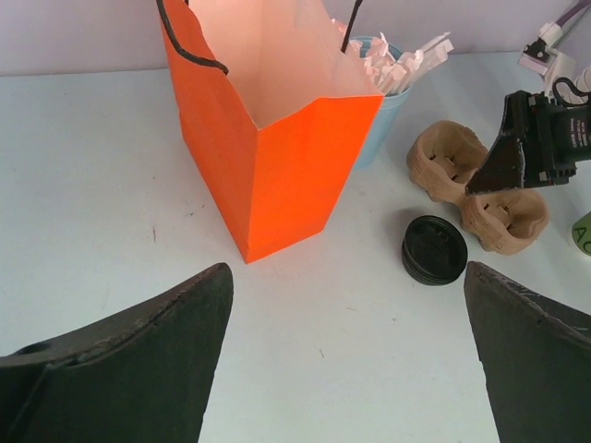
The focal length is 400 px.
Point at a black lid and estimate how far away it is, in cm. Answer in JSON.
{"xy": [432, 245], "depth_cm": 55.2}
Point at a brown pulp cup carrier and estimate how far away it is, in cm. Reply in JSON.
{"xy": [503, 216], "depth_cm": 59.1}
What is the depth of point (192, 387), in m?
0.11
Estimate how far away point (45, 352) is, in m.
0.07
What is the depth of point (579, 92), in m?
0.41
